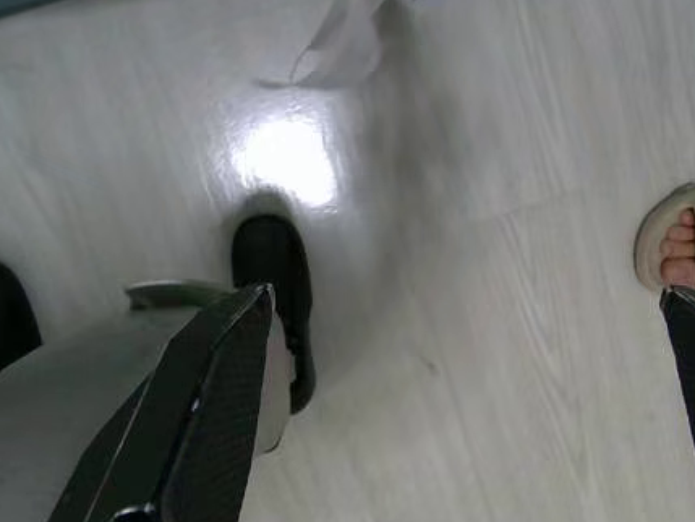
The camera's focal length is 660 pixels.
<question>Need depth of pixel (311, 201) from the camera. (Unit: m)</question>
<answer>0.621 meters</answer>
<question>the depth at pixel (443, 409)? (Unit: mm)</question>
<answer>666 millimeters</answer>
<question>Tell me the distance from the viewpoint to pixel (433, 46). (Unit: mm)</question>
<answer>592 millimeters</answer>
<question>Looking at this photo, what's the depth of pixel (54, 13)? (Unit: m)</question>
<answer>0.584 meters</answer>
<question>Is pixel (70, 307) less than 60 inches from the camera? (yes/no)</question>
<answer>yes</answer>
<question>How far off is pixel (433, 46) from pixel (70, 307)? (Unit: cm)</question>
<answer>41.4 centimeters</answer>
